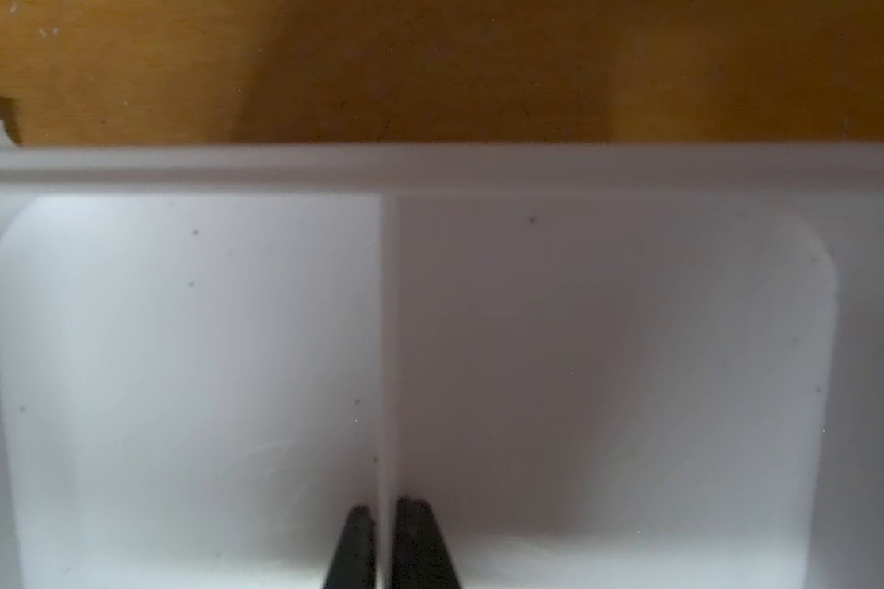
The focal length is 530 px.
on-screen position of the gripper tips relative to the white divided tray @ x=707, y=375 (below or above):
below
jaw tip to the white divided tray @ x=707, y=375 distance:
6cm
